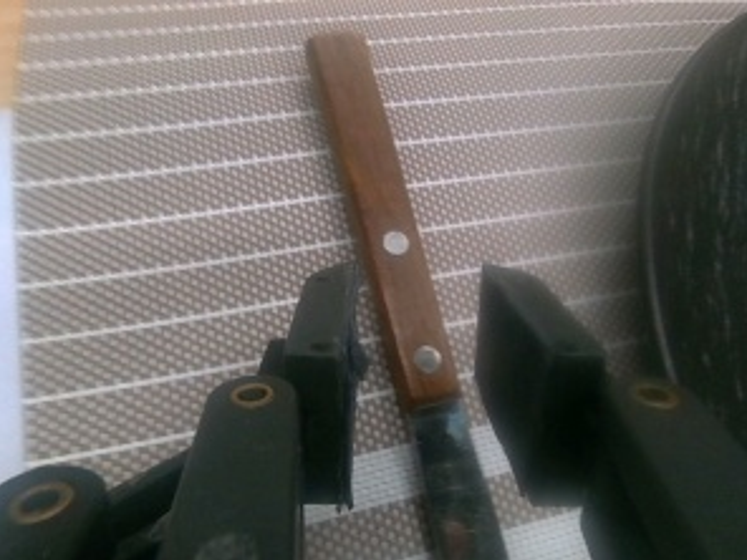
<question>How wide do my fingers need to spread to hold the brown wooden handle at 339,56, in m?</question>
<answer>0.015 m</answer>
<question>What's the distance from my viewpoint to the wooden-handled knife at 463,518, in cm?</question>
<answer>11.0 cm</answer>
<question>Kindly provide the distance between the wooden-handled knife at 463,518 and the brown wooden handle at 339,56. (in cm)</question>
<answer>11.6 cm</answer>
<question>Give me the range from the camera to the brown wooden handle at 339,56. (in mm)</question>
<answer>144 mm</answer>
